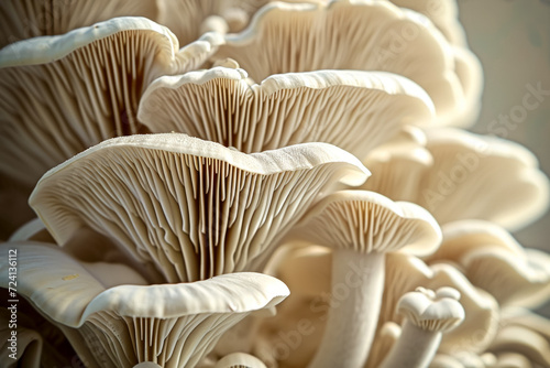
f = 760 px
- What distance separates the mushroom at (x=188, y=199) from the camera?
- It's about 164 millimeters away.
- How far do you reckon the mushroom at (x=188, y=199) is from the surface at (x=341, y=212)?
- 40 millimeters
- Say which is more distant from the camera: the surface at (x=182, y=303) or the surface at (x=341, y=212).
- The surface at (x=341, y=212) is the more distant one.
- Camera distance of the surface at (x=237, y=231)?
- Close to 171 millimeters.
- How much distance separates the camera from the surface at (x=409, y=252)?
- I'd say 201 millimeters.
